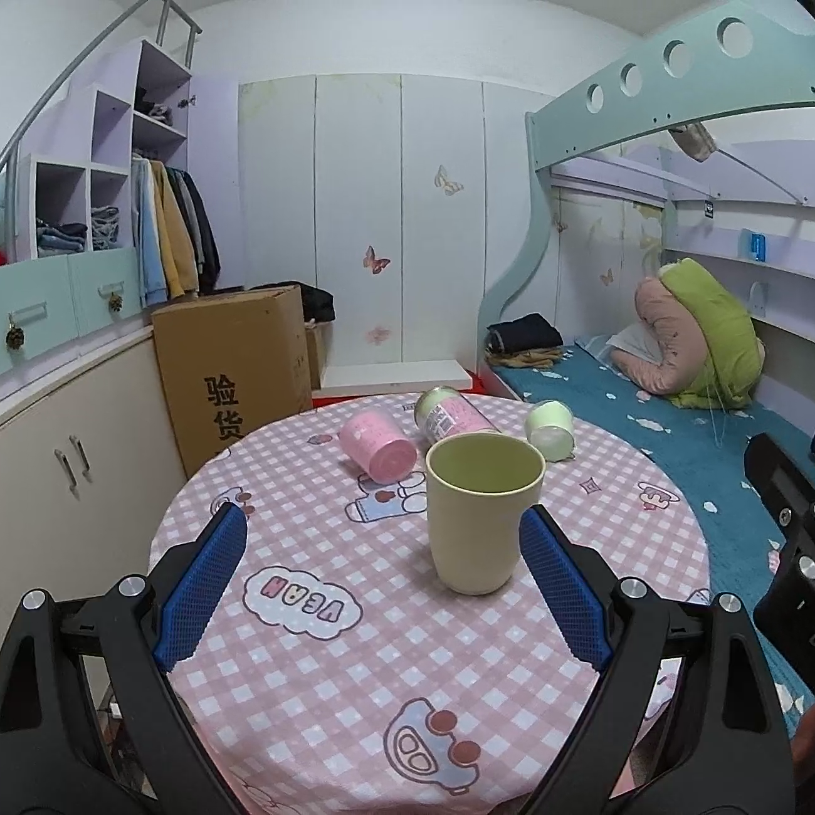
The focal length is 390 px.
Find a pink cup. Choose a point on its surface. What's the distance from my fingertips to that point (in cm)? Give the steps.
Where the fingertips would meet: pixel (382, 504), depth: about 13.1 cm
Pink cup: pixel (370, 437), depth: about 38.8 cm
Forward = object depth - fingertip depth = 38.8 - 13.1 = 25.7 cm
Right of the fingertips: about -1.3 cm
Down from the fingertips: about -0.2 cm
Total distance = sqrt(forward^2 + right^2 + down^2) = sqrt(25.7^2 + (-1.3)^2 + (-0.2)^2) = 25.7 cm
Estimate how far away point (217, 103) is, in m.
1.230
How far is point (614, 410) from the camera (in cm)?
116.2
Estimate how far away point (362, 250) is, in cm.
163.3
